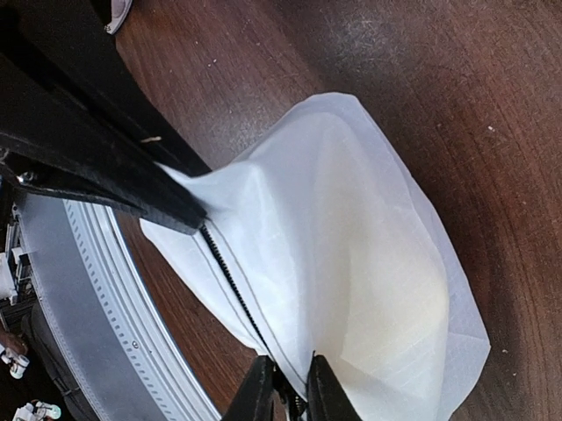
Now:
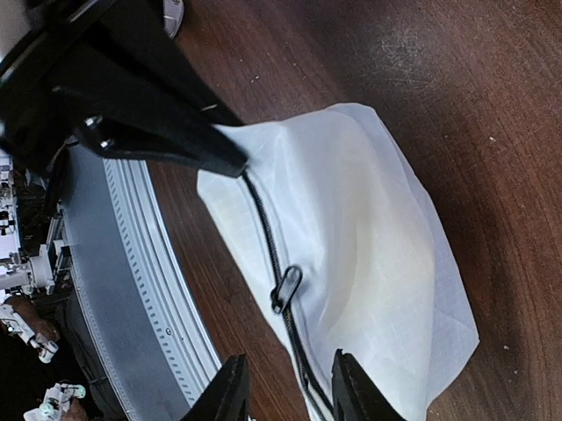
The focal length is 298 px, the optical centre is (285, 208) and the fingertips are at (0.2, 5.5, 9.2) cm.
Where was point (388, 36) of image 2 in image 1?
[369, 10]
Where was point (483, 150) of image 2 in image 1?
[481, 141]
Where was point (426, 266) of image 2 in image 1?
[437, 293]
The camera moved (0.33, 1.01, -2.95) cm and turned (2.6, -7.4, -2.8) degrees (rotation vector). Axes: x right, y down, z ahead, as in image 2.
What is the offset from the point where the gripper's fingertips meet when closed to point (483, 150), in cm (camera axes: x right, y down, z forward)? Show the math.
In image 1: (481, 141)
Lens distortion: significant, but it mostly cancels in the depth
Without the rotation = (481, 141) rotated by (-2.6, 7.4, 2.8) degrees = (543, 160)
Disparity in x = 543 - 483 = 60 px
Pixels from centre = 543 - 285 = 258 px
Depth = (focal length * move right - pixels from centre * move ahead) / disparity = (298 * 0.33 - 258 * (-2.95)) / 60 = (98.34 - (-761.1)) / 60 = 859.44 / 60 = 14.3 cm
Right of the camera ≈ 11.4 cm
Down from the camera ≈ -3.3 cm
Offset = (right, down, depth) - fingertips = (11.4, -3.3, 14.3) - (0.2, 5.5, 9.2) = (11.2, -8.8, 5.1) cm
Between the fingers? no
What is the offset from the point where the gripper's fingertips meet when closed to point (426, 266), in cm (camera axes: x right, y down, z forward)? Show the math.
In image 1: (437, 293)
Lens distortion: significant, but it mostly cancels in the depth
Without the rotation = (437, 293) rotated by (-2.6, 7.4, 2.8) degrees = (487, 324)
Disparity in x = 487 - 426 = 61 px
Pixels from centre = 487 - 285 = 202 px
Depth = (focal length * move right - pixels from centre * move ahead) / disparity = (298 * 0.33 - 202 * (-2.95)) / 61 = (98.34 - (-595.9)) / 61 = 694.24 / 61 = 11.4 cm
Right of the camera ≈ 5.9 cm
Down from the camera ≈ 2.4 cm
Offset = (right, down, depth) - fingertips = (5.9, 2.4, 11.4) - (0.2, 5.5, 9.2) = (5.7, -3.1, 2.2) cm
Between the fingers? no
